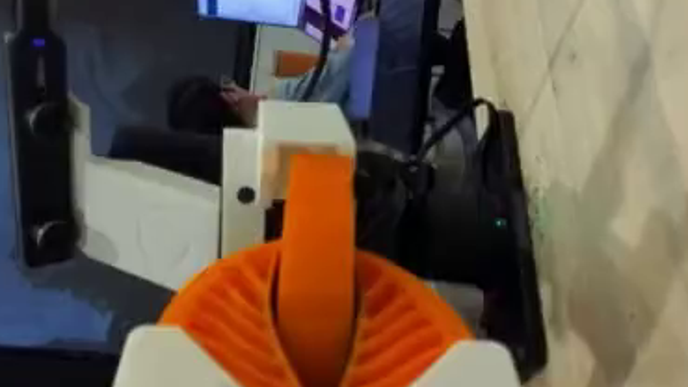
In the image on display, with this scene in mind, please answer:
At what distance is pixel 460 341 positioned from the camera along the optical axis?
6.07 inches

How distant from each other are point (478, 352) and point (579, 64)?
1.002ft

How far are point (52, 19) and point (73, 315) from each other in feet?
6.301

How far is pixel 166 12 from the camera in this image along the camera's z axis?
2.477 metres

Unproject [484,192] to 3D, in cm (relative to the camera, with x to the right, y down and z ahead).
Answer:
(9.5, 0.0, 46.9)

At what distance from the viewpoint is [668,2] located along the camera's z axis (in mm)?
331

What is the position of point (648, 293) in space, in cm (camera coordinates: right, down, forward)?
(14.0, 4.6, 32.0)

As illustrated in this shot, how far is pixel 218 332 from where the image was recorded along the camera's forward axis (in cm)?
15.6

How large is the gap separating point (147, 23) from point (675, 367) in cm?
241.8

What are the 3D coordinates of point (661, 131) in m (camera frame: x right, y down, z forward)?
(0.145, -0.028, 0.324)

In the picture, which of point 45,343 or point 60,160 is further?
point 45,343

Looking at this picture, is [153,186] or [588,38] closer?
[153,186]

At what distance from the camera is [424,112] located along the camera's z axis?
80.7cm

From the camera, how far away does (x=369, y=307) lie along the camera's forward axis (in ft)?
0.543

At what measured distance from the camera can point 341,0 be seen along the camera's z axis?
5.748 feet

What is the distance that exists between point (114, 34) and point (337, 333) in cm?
246.9

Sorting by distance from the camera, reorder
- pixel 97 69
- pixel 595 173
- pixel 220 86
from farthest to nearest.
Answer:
pixel 97 69
pixel 220 86
pixel 595 173

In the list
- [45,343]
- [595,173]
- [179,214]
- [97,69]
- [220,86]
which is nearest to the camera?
[179,214]

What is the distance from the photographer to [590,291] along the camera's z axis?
0.370m

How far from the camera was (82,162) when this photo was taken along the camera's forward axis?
0.339 meters

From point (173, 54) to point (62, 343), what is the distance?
1.064 metres

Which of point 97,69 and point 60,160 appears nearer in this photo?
point 60,160

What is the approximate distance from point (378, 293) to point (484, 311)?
1.048 ft
